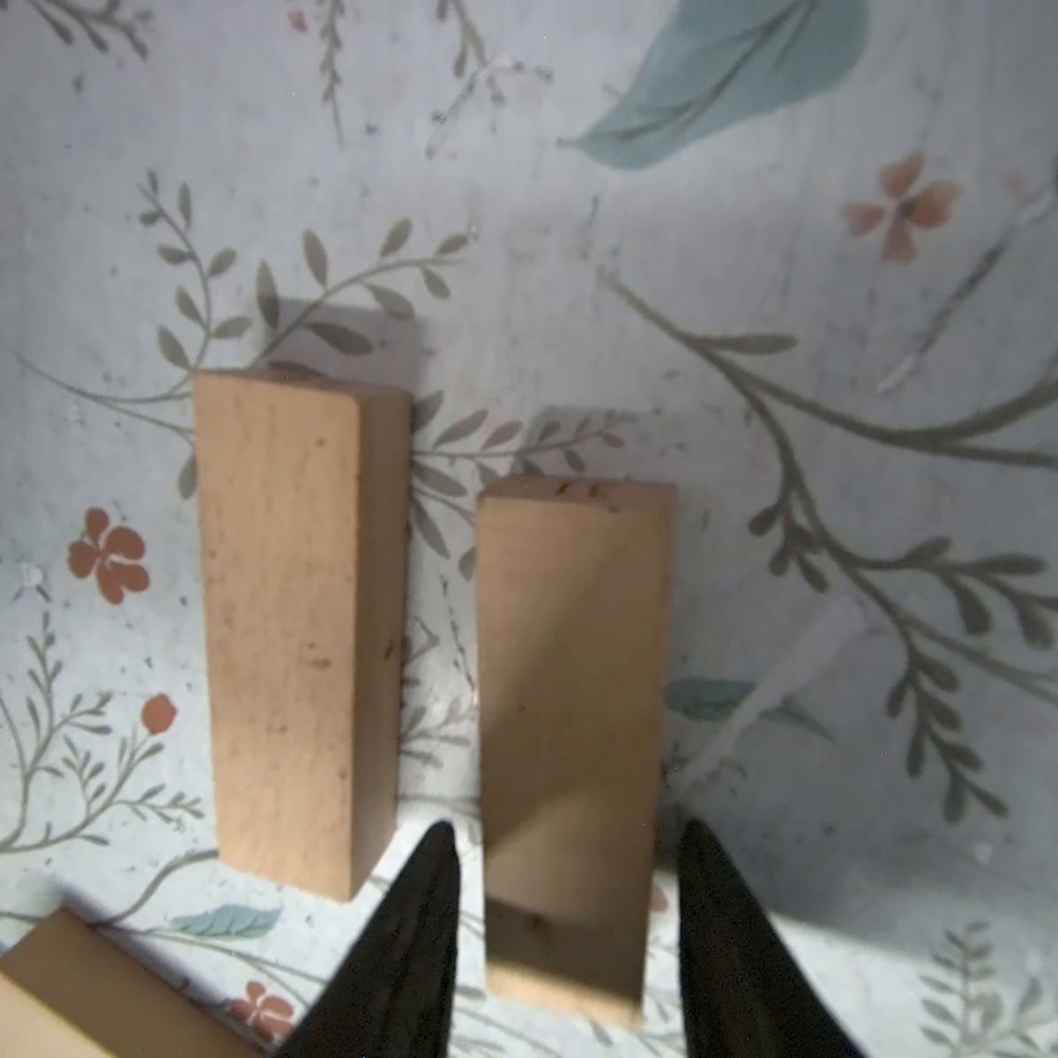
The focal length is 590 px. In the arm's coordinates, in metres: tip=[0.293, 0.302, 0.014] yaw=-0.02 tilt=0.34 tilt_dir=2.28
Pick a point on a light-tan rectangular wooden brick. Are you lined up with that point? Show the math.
Light-tan rectangular wooden brick: pixel (303, 446)
Where the gripper would land: (563, 855)
Offset right in the picture ≈ -0.030 m
Offset up in the picture ≈ 0.061 m
Picture right, in the arm's axes = (cos(yaw), sin(yaw)) = (cos(-0.02), sin(-0.02)) = (1.000, -0.020)
Picture up, in the arm's axes = (-sin(yaw), cos(yaw)) = (0.020, 1.000)
Move = offset right × picture right + offset up × picture up = -0.030 × (1.000, -0.020) + 0.061 × (0.020, 1.000) = (-0.029, 0.062) m
Target = tip + move = (0.293, 0.302) + (-0.029, 0.062) = (0.264, 0.364) m
Length of the move = √((-0.029)² + 0.062²) = 0.068 m
Lined up (within 0.02 m)? 0.068 ≥ 0.02, so no
